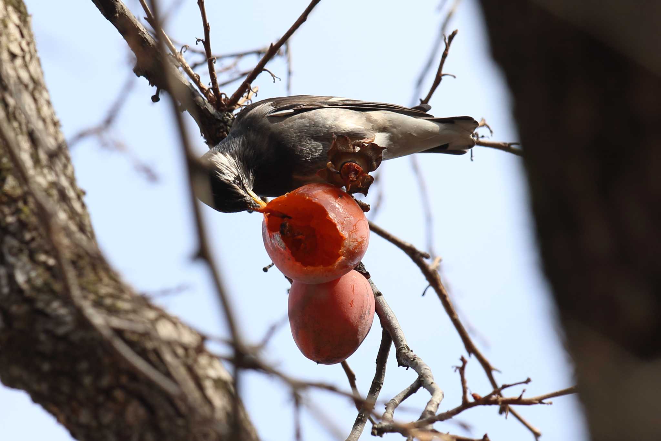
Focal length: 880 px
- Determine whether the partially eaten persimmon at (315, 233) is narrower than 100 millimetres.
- Yes.
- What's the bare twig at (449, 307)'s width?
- 0.6 centimetres.
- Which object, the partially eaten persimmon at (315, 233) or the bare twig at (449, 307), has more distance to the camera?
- The bare twig.
